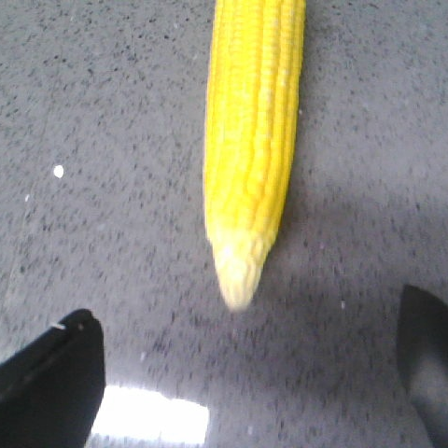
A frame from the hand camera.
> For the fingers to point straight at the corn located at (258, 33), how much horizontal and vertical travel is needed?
right: 0.2 cm, then up: 7.4 cm
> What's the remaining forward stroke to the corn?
14.9 cm
